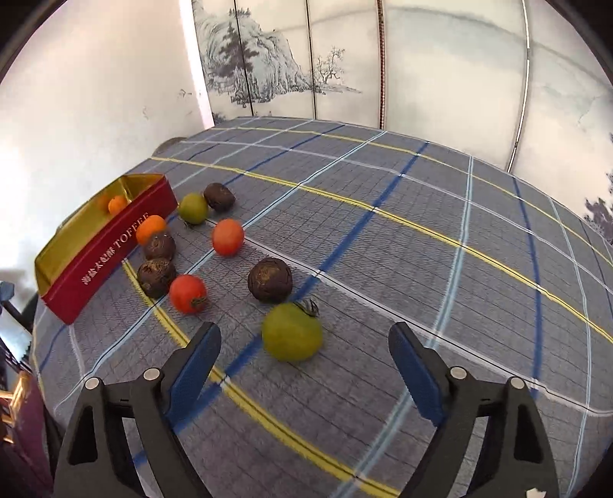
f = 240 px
Operator: With y measured downward from the top of the image, whose center has the lower y number, the green fruit seen at (x=292, y=334) or the orange fruit seen at (x=154, y=223)?
Robot: the orange fruit
Operator: Suppose scene points in front of the lens get negative z values. Which object's z is the maximum of the two, the orange fruit seen at (x=154, y=223) or the green fruit seen at (x=292, y=334)?
Robot: the green fruit
Operator: A lid slides in horizontally and hides the green fruit seen at (x=292, y=334) only after hiding the orange fruit seen at (x=154, y=223). From which side of the image does it enter: right or left?
Robot: left
Operator: A point one quarter of the way from the green fruit seen at (x=292, y=334) toward the orange fruit seen at (x=154, y=223) lies on which side of the green fruit seen at (x=292, y=334), left or right?
Robot: left
Operator: If depth is the z coordinate along the optical axis, pointing away from the lens, is the depth of the green fruit seen at (x=292, y=334) lower than that of the orange fruit seen at (x=154, y=223)?
Robot: yes
Operator: Once the picture is rotated 180 degrees, which would have the larger top-origin y pixel value, the orange fruit seen at (x=154, y=223) or the green fruit seen at (x=292, y=334)?
Robot: the orange fruit
